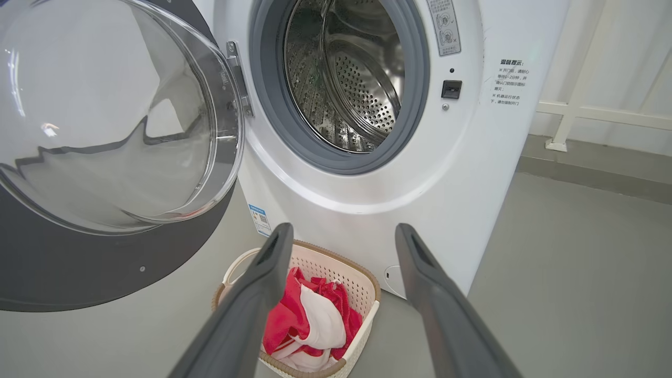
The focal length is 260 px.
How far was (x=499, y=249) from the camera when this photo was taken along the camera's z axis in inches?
24.72

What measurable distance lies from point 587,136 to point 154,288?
4.778 feet

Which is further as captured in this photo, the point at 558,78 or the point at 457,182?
the point at 558,78

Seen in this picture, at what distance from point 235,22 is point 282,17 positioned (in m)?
0.076

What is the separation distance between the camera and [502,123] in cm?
27.5

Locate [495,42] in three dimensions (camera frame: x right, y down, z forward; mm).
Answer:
(159, -143, 245)

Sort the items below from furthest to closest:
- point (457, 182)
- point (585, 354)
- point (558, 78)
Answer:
1. point (558, 78)
2. point (585, 354)
3. point (457, 182)

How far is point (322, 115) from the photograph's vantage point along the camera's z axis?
651 millimetres

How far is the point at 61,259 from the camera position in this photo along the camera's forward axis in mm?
254

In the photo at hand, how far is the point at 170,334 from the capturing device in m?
0.530

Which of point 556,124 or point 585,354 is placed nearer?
point 585,354

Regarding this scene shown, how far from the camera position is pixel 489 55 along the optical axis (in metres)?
0.252

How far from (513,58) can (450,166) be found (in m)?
0.135

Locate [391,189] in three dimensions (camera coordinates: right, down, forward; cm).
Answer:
(9.5, 0.2, 42.1)

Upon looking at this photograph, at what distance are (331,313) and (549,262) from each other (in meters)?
0.530

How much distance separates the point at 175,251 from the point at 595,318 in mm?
750

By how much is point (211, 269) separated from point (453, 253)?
1.906 feet

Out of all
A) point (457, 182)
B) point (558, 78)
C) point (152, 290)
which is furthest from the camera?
point (558, 78)

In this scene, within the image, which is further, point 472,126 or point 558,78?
point 558,78

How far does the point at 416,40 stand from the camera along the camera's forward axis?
0.292m

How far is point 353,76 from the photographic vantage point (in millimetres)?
652

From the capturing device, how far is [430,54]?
0.963ft

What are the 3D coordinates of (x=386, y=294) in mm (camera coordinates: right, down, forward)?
(115, 228, 550)
